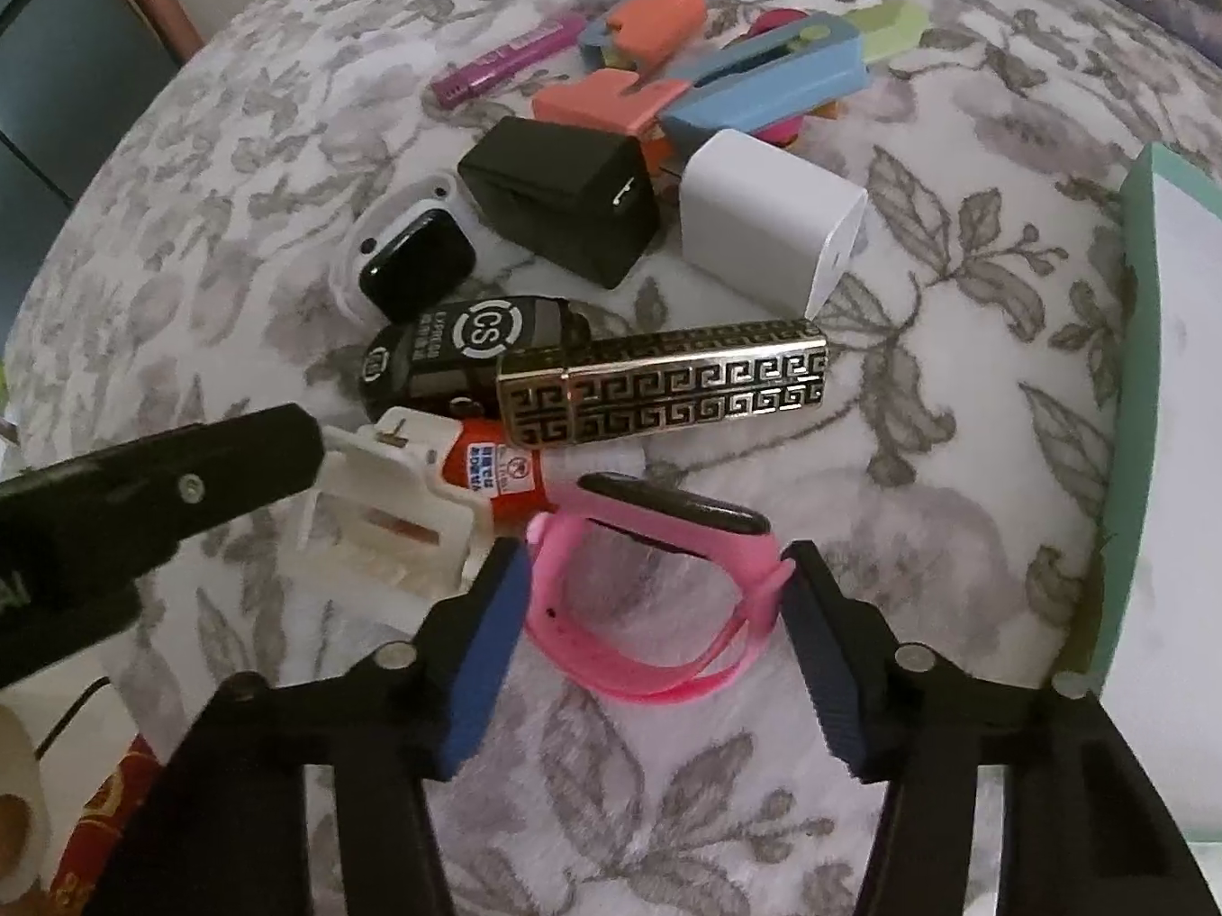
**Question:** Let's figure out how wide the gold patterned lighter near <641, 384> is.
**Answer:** 2.2 cm.

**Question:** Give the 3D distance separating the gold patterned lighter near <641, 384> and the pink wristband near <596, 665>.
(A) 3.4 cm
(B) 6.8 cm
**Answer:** B

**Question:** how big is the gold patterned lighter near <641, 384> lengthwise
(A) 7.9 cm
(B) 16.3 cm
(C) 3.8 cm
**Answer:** A

